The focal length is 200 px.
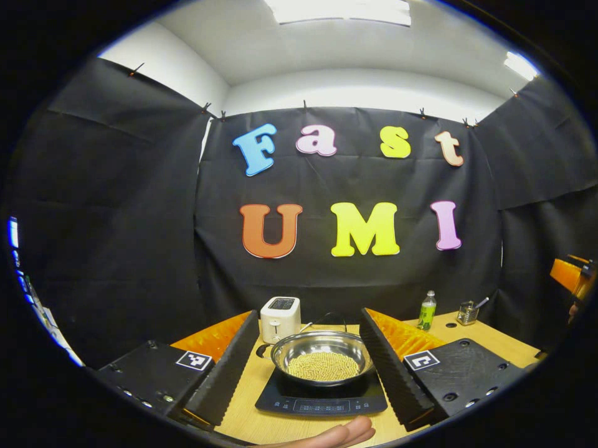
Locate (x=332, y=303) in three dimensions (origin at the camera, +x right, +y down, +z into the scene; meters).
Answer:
(0.152, 0.417, 0.845)

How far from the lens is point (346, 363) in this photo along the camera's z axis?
390mm

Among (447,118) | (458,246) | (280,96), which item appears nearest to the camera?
(458,246)

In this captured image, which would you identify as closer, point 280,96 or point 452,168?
point 452,168

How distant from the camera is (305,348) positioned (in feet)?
1.472

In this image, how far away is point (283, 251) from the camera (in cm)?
92.0

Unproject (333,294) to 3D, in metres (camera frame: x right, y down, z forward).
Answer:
(0.155, 0.366, 0.855)

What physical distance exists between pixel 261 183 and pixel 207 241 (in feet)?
1.430

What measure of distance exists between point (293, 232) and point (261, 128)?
0.693 metres

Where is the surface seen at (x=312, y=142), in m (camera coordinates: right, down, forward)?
(0.064, -0.484, 0.966)

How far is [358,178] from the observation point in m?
0.932

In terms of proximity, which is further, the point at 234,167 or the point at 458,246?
the point at 234,167

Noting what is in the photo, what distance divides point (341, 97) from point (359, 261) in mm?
1487

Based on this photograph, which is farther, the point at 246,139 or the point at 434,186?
the point at 246,139

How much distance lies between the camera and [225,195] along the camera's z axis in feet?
3.170

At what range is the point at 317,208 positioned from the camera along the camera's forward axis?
3.055ft

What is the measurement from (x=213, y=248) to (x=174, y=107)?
929 millimetres

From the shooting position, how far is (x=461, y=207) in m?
0.781

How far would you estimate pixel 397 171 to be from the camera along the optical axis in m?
0.906

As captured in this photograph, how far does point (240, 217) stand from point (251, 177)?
0.785 feet

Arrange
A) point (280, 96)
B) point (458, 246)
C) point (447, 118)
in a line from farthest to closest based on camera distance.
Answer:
point (280, 96) > point (447, 118) > point (458, 246)

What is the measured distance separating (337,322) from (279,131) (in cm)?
116.2

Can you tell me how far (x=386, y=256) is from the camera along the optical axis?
2.766 feet
